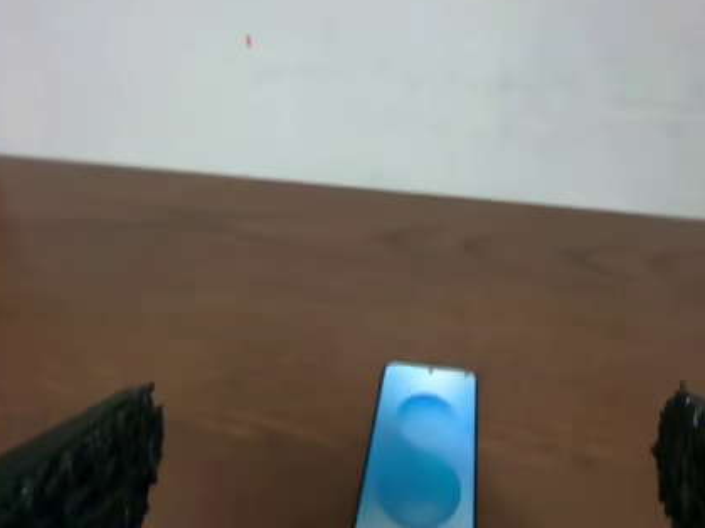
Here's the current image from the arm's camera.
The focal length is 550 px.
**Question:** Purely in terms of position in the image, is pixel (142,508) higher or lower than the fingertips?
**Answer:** lower

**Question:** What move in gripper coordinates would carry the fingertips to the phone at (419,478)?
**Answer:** 0.3 cm right, 23.3 cm down, 17.6 cm forward

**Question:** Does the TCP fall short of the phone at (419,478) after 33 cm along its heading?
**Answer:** no

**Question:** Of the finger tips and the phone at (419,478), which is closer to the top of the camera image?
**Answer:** the finger tips

